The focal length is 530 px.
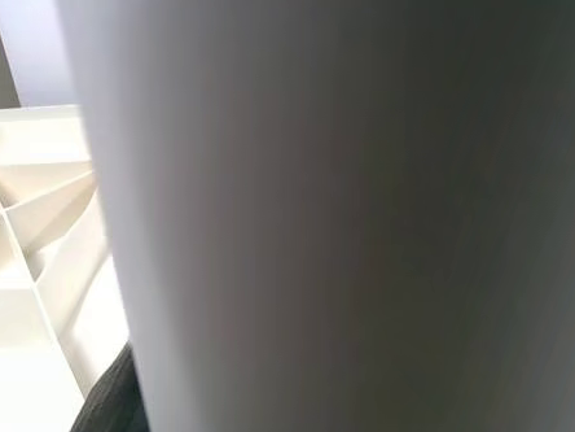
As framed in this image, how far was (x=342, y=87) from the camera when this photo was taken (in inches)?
1.55

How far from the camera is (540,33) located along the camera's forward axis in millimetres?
38

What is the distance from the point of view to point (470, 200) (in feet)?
0.14

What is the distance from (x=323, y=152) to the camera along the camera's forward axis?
41 millimetres

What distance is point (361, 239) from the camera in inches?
1.70

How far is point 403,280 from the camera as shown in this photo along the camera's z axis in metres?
0.04

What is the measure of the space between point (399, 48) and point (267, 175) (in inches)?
0.55

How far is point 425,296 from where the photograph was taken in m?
0.04

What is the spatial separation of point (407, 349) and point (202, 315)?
20 mm

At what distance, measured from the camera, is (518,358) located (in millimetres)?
49

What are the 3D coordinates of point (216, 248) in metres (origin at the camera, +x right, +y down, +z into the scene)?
(-0.006, 0.003, 0.047)

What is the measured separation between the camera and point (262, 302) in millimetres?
47

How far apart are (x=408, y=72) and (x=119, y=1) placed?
0.02 metres

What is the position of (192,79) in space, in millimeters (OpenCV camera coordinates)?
(-8, -11, 42)

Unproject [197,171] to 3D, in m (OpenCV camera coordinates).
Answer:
(-0.008, -0.004, 0.045)

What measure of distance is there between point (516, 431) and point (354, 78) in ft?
0.13
